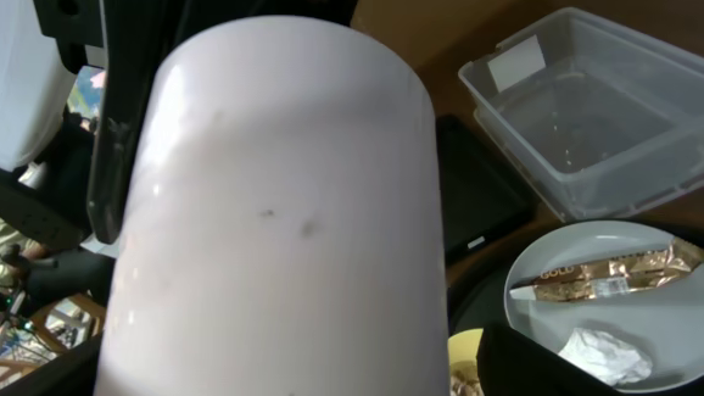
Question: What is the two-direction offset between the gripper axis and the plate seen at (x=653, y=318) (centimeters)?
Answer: The sideways and vertical offset from the gripper's axis to the plate seen at (x=653, y=318) is 32.9 centimeters right and 19.5 centimeters down.

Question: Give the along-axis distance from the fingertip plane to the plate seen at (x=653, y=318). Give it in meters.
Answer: In the gripper's forward direction, the gap from the tips to the plate seen at (x=653, y=318) measures 0.224 meters.

